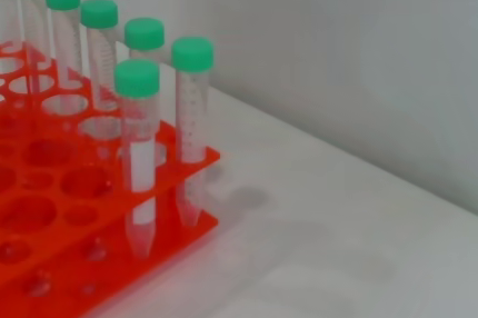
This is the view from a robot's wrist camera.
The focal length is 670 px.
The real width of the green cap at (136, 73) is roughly 2.0 cm.
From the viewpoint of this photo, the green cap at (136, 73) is 29.7 cm away.
